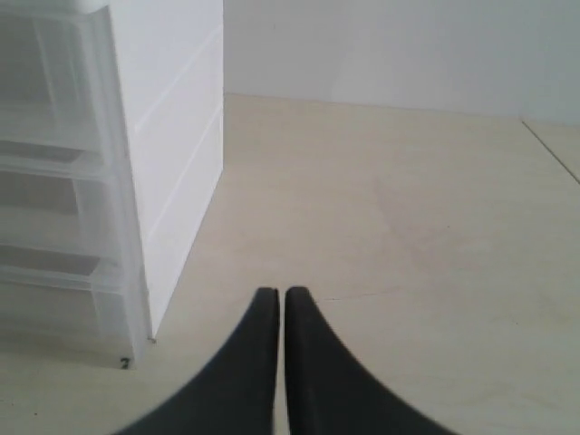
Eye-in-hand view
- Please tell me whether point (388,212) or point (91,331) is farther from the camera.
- Point (388,212).
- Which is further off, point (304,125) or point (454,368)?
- Point (304,125).
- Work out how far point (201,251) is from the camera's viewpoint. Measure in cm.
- 37.6 cm.
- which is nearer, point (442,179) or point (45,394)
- Point (45,394).
